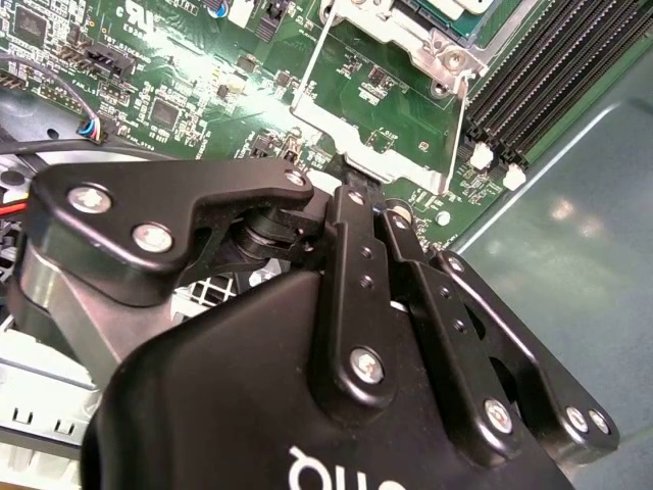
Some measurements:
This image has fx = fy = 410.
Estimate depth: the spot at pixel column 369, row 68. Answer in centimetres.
17.1
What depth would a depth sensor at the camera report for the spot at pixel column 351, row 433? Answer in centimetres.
6.4
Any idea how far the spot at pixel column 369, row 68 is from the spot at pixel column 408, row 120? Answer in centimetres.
3.0
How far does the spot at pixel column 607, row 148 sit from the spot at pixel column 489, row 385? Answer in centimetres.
13.7
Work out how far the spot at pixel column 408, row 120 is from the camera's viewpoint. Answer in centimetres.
18.4
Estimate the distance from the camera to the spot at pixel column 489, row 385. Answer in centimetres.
7.9
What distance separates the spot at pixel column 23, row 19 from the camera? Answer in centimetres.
16.0
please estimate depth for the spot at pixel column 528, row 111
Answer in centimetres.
17.8
